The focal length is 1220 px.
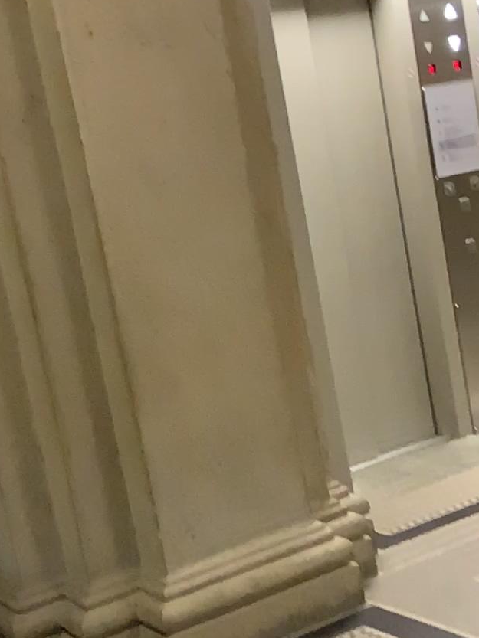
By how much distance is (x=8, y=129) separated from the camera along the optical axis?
11.9ft

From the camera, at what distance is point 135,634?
12.1ft

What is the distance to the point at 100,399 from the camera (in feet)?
12.2

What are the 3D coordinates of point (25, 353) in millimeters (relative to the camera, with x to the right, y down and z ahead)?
(-647, 104, 3708)

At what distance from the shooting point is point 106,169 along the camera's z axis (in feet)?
11.7

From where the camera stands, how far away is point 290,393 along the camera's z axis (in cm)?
396

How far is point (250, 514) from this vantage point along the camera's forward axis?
385 centimetres

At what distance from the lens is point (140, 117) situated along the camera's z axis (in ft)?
11.9

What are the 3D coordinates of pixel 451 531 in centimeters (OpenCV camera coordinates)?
(76, 76, 435)

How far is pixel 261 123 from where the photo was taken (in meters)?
3.94

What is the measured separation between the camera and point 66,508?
3.81m
